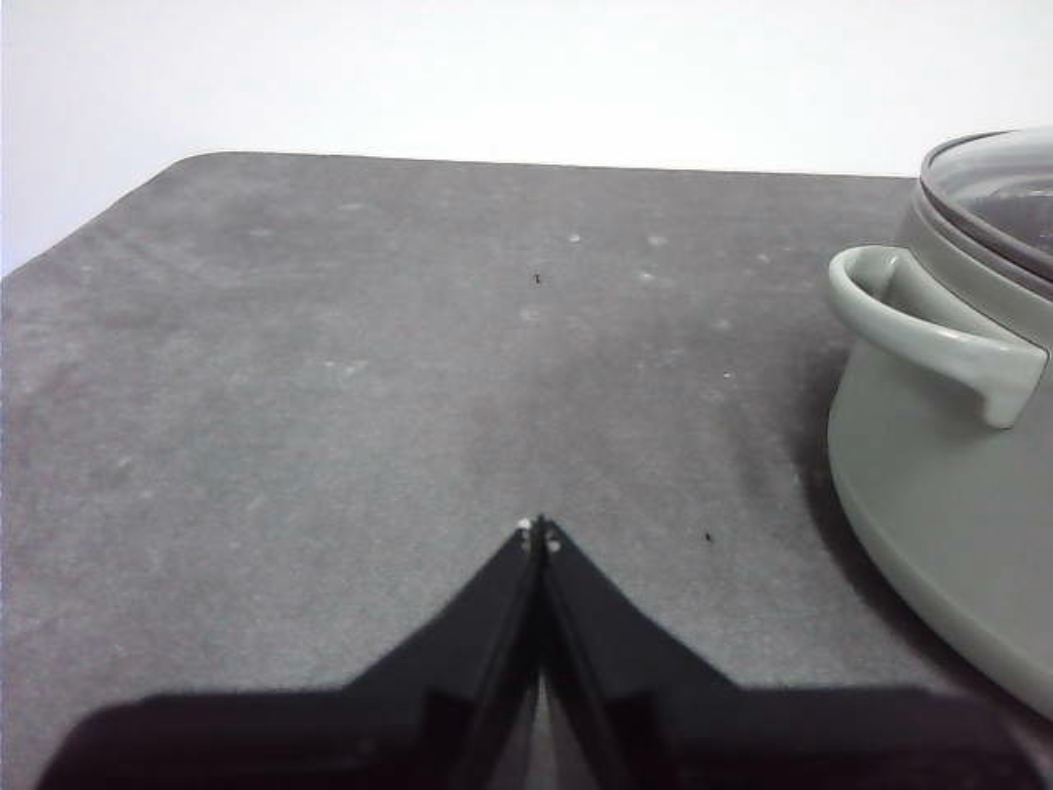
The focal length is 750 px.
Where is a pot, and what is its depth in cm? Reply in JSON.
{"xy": [963, 428], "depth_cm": 21.8}
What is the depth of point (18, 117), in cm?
70.1
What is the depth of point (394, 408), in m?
0.375
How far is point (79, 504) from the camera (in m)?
0.308
